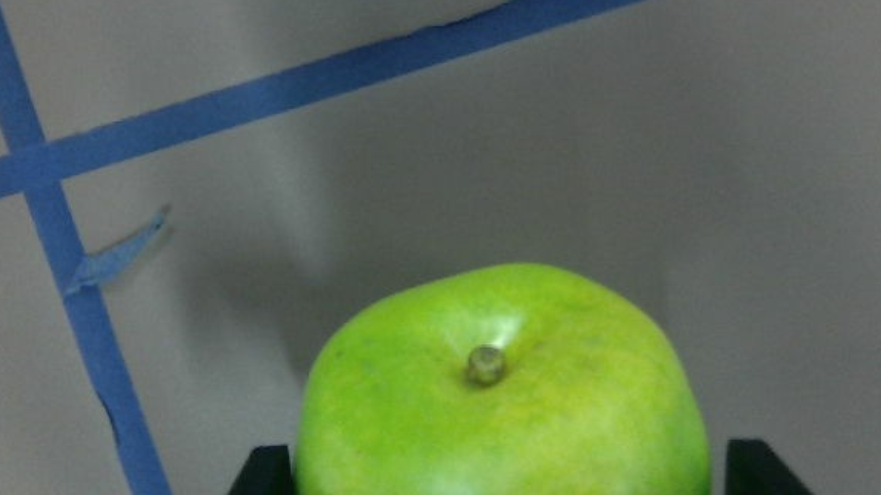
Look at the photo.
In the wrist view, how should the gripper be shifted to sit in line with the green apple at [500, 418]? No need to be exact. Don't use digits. left: three millimetres, up: twenty-five millimetres
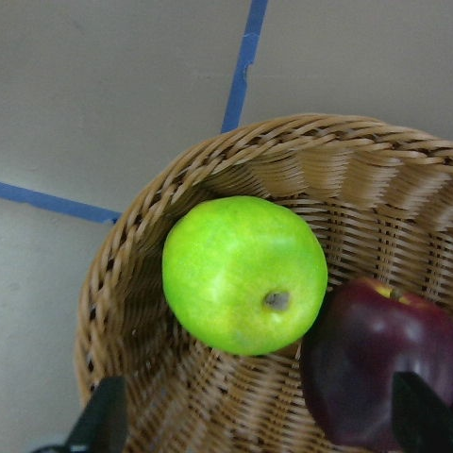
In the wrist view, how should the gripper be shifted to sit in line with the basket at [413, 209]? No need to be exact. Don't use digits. right: ninety-eight millimetres, up: fifty-seven millimetres
